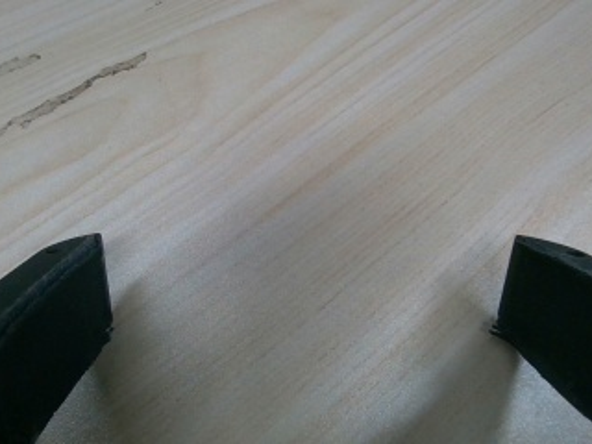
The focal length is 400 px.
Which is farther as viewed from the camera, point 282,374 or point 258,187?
point 258,187

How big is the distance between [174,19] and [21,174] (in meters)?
0.08

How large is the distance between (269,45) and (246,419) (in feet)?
0.41

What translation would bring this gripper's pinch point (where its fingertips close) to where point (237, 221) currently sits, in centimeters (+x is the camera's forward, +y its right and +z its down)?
(0.3, -1.9, -0.8)

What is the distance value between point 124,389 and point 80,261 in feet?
0.13

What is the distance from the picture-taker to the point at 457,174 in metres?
0.13

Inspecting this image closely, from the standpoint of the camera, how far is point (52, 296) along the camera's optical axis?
66mm

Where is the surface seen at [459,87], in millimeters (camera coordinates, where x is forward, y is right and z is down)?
(144, 57, -47)

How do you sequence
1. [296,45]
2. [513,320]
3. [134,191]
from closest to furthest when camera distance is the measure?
1. [513,320]
2. [134,191]
3. [296,45]

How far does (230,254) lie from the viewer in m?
0.11

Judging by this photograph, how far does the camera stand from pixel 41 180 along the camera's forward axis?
0.389 feet

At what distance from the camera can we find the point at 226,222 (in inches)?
4.58

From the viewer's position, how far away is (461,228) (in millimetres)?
120

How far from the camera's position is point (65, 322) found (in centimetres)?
6.9

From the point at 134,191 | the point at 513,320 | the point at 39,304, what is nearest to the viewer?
the point at 39,304

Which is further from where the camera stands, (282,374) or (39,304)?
(282,374)

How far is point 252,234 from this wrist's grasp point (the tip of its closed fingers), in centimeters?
1.5

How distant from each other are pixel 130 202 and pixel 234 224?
32 mm

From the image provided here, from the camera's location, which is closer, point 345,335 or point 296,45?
point 345,335

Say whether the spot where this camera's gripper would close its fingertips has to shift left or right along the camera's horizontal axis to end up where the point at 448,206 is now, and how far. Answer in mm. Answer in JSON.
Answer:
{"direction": "right", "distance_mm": 44}

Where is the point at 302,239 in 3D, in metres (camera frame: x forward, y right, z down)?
(0.116, 0.002, 0.005)

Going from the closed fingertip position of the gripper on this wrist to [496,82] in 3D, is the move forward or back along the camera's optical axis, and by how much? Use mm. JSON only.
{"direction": "forward", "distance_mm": 32}

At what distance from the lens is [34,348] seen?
0.200ft

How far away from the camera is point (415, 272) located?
0.373 feet

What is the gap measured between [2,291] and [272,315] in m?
0.06

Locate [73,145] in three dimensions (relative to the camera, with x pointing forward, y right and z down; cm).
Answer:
(12.5, -7.2, -2.5)

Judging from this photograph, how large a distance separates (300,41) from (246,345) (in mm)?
111
